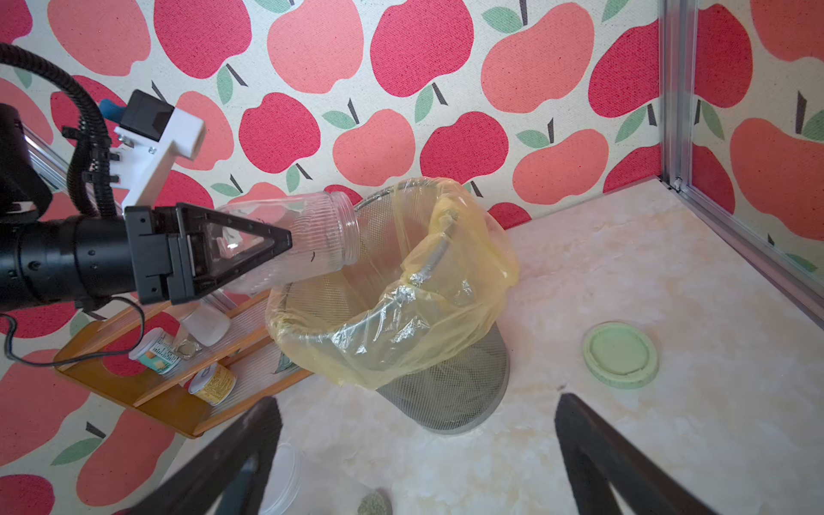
> Split the photo with one vertical cut so the pale green lid and the wide ribbed jar land in different parts: is the pale green lid in the left or right part? Answer in JSON.
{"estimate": "right"}
> Cropping steadily from the right border, which object starts losing pixels first: the pale green lid or the wide ribbed jar? Answer in JSON.
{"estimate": "the pale green lid"}
